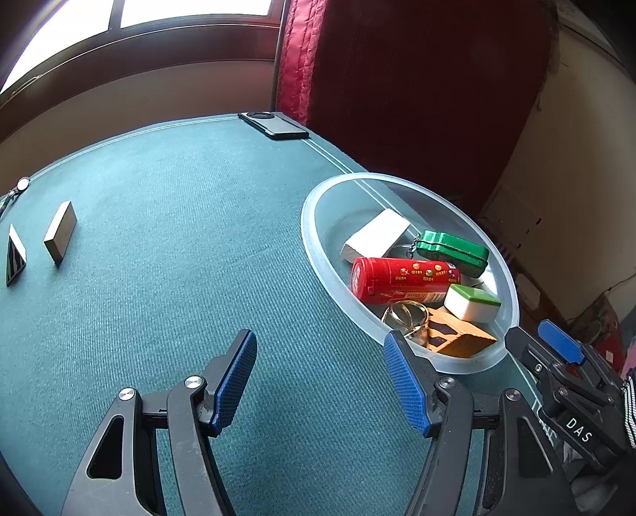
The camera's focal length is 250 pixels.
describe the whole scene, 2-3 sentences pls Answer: A round table with a teal-green cloth surface holds a translucent bowl of small items, including a red cylinder, a green case and a white box. A few small objects lie on the cloth to the left, and a dark phone-like item sits near the far edge. Black gripper parts come in from the bottom and right, with a dark red chair back and a window behind.
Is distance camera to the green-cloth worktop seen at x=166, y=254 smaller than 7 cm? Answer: No
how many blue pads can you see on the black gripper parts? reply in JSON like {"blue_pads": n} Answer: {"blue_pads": 3}
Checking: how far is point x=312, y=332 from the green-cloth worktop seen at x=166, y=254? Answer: 12.9 cm
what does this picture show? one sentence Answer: A gripper's view of a green cloth-covered table with a clear bowl of assorted small objects on it.
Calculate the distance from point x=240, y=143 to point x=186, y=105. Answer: 34.4 cm
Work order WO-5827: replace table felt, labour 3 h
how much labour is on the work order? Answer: 3 h
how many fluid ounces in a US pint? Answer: 16 fluid ounces
